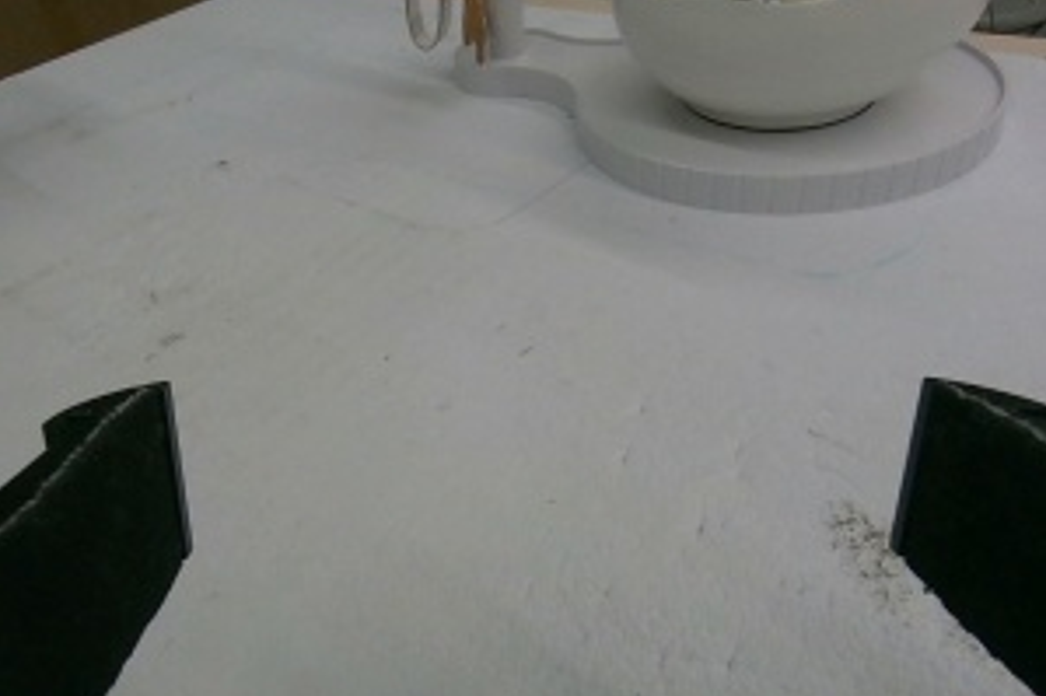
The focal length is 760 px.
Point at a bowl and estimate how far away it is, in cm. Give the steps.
Position in the image: (781, 40)
Opposite edges: (631, 45), (949, 45)
Apparent size = 949 - 631 = 318 px
Real size ~ 10.6 cm
Depth = focal length * real size / apparent size = 760 * 10.6 / 318 = 25.3 cm
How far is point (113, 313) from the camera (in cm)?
28.9
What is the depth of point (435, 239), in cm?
29.3
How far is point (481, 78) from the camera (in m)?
0.392
